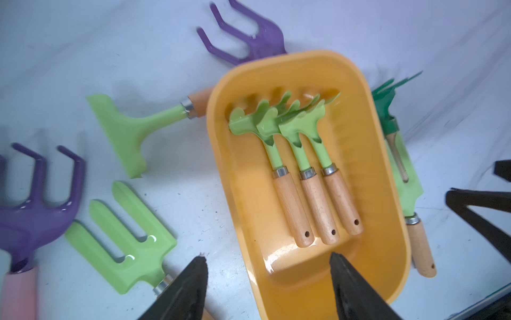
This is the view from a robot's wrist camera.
### How deep is the storage box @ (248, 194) relative to the fingertips, in the gripper's pointing direction?
(a) 22.8 centimetres (b) 10.7 centimetres
b

### Check whether the storage box lies right of the TCP.
(a) No (b) Yes
a

### Does aligning the hand with the lone fork involve moving right?
(a) No (b) Yes
a

